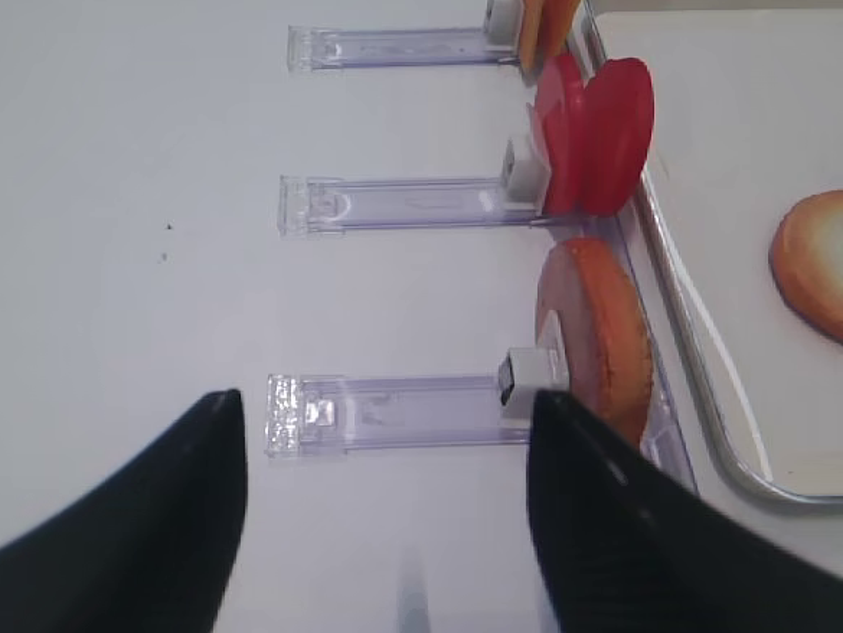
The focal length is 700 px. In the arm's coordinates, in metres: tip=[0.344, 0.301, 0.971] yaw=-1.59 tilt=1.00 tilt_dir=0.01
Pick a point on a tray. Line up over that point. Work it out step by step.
Tray: at (706, 375)
Going straight down, the gripper lands at: (405, 621)
Offset right in the image ≈ 0.143 m
Offset up in the image ≈ 0.101 m
Image right, in the arm's axes = (cos(yaw), sin(yaw)) = (cos(-1.59), sin(-1.59)) = (-0.019, -1.000)
Image up, in the arm's axes = (-sin(yaw), cos(yaw)) = (1.000, -0.019)
Move = offset right × image right + offset up × image up = 0.143 × (-0.019, -1.000) + 0.101 × (1.000, -0.019) = (0.098, -0.145) m
New position = tip + move = (0.344, 0.301) + (0.098, -0.145) = (0.442, 0.156) m
Distance to move = √(0.098² + (-0.145)²) = 0.175 m
Already lined up (within 0.02 m)? 0.175 ≥ 0.02, so no
